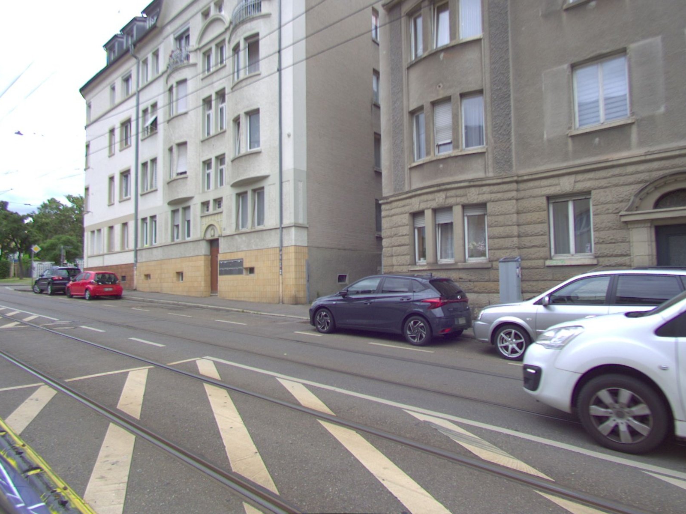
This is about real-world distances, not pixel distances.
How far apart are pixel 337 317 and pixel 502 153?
6378 millimetres

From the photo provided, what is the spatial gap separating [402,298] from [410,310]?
0.94 feet

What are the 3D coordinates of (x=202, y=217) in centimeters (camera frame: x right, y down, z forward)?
(-699, -191, 2125)

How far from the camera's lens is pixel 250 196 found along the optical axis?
18688 mm

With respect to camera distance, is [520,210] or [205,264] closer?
[520,210]

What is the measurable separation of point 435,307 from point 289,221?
9562mm

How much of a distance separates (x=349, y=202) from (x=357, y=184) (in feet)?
3.65

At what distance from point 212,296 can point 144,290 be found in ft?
21.9

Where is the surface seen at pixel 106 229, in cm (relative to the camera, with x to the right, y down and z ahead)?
(-1631, -183, 2936)

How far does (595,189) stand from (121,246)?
26810 mm

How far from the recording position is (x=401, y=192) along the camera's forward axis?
13.8 m

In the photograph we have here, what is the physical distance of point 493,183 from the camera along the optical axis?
1186 centimetres

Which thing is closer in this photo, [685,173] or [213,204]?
[685,173]

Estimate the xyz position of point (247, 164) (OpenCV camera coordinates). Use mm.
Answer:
(-4108, -3884, 18360)

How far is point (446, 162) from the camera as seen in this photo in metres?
12.6

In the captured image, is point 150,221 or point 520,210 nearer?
point 520,210

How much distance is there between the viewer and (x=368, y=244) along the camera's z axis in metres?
20.5

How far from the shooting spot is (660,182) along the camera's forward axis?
31.3ft

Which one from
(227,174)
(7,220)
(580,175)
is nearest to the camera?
(580,175)

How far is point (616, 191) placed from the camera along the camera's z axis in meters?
10.1

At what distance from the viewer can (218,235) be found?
807 inches

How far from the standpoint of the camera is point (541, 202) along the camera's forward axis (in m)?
11.3

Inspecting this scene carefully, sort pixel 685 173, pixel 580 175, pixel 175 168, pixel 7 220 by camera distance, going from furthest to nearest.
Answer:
pixel 7 220 → pixel 175 168 → pixel 580 175 → pixel 685 173
